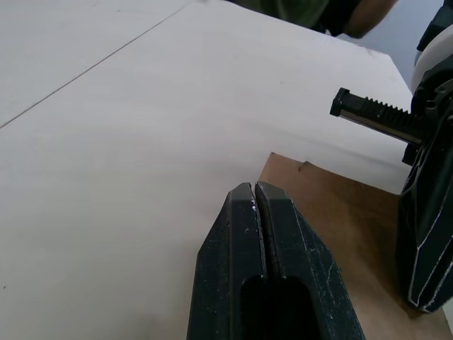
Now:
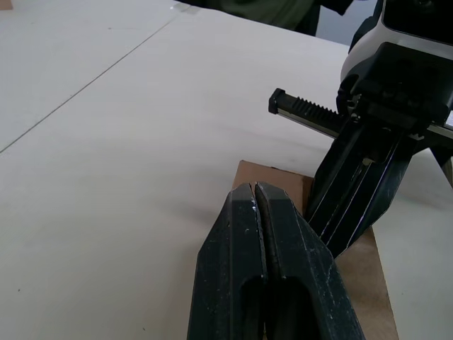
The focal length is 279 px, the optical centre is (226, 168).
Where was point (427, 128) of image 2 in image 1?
out of view
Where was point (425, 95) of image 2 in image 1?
out of view
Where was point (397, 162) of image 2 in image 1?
out of view
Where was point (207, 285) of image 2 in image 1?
on the gripper
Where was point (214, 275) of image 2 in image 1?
on the gripper
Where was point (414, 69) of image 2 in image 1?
out of view
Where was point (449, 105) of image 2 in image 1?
out of view
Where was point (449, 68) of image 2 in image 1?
out of view
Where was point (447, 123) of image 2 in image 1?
out of view
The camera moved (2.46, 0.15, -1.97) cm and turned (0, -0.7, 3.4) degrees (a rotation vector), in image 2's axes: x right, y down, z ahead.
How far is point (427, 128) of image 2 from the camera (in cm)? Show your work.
Same point in image 1: out of view, so can't triangulate
Depth ~ 10.8 cm
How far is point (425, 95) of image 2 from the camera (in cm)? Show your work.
Same point in image 1: out of view, so can't triangulate
Depth ~ 10.6 cm
